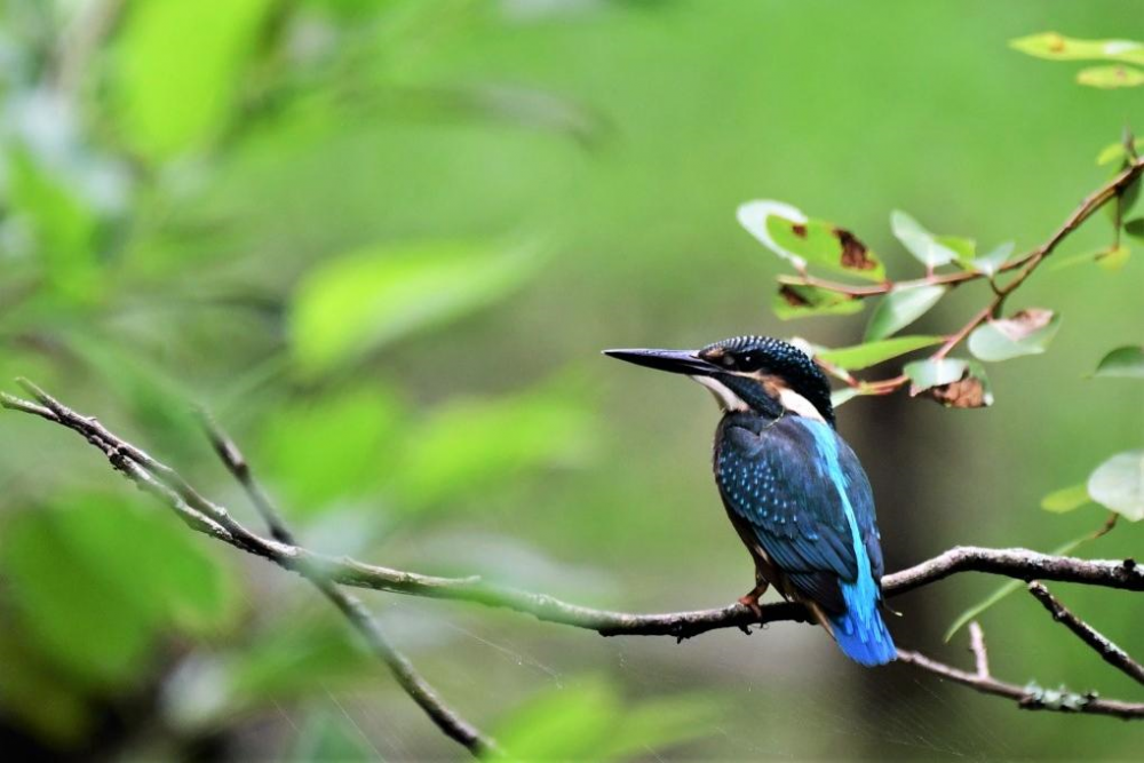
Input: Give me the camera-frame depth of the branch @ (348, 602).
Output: 758 millimetres
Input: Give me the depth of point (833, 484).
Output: 816 millimetres
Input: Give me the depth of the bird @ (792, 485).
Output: 826 millimetres
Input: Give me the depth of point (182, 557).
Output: 1143 millimetres
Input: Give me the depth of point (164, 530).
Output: 1159 millimetres
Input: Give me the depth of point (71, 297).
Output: 1185 millimetres
